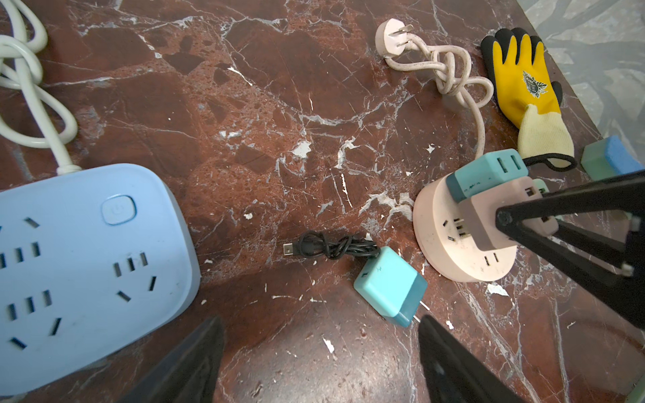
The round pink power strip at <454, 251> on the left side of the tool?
No.

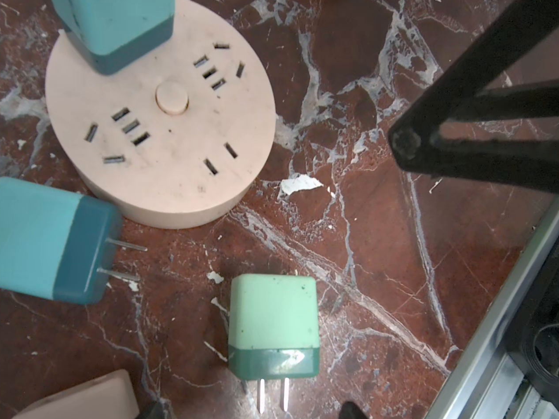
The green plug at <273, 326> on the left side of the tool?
No.

